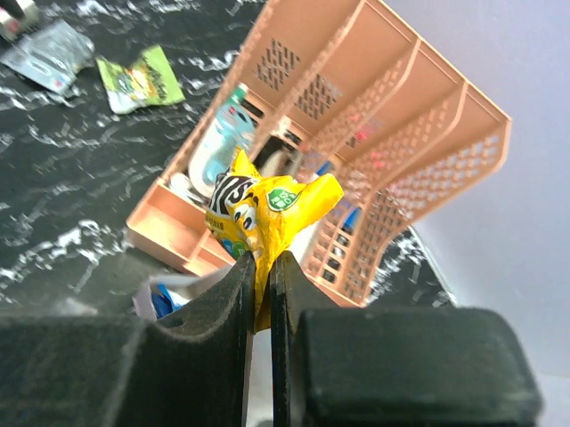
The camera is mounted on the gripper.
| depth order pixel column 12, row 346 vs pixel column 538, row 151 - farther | Pixel column 538, row 151. |
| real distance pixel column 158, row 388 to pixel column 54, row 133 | 53 cm. |
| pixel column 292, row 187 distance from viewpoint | 13 cm. |
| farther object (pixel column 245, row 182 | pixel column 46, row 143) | Pixel column 46, row 143. |
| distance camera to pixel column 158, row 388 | 4 cm. |
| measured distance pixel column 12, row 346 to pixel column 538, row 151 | 61 cm. |
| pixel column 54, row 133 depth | 46 cm. |
